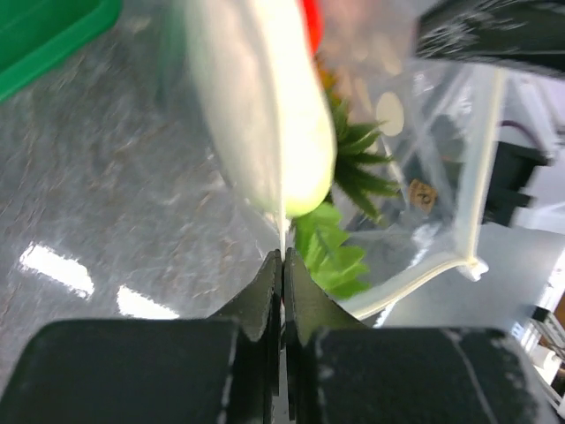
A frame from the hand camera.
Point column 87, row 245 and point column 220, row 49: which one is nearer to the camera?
Point column 220, row 49

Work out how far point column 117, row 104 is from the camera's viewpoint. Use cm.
29.2 cm

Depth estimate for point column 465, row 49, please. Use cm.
13.1 cm

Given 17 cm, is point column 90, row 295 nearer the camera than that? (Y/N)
N

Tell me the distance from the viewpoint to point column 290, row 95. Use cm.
13.9 cm

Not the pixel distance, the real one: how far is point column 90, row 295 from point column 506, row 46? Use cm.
34.1 cm

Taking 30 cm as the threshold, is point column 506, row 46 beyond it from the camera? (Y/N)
N

